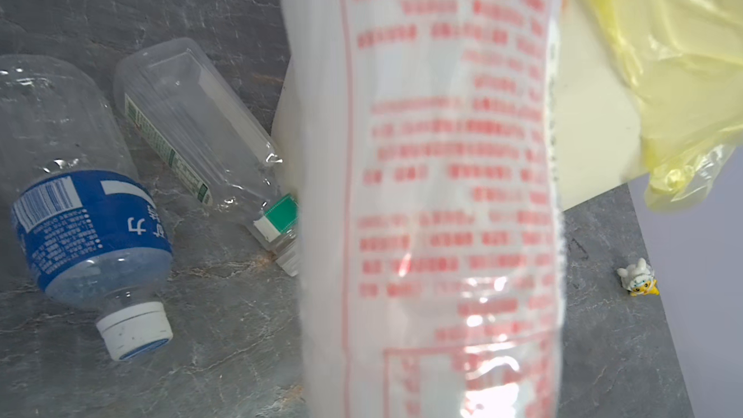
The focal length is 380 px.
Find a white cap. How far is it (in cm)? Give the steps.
Location: (134, 329)
Edges: (126, 307), (143, 352)
Span in the image = √((143 - 126)² + (352 - 307)²) = 48 px
Real span ≈ 2.5 cm
Depth = focal length · real span / span in the image = 380 · 2.5 / 48 = 19.8 cm
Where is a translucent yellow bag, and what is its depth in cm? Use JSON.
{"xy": [739, 58], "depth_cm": 12.6}
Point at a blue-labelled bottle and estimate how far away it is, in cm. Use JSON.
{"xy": [85, 215], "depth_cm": 19.6}
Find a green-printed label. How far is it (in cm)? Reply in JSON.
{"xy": [145, 126], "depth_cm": 24.9}
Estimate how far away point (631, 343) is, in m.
0.587
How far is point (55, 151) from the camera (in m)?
0.200
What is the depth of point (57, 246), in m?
0.190
